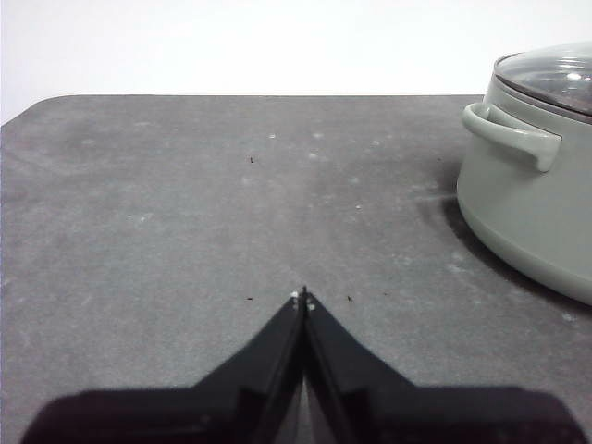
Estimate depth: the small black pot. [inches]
Not in frame

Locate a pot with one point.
column 532, row 213

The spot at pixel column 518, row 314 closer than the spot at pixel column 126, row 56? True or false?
True

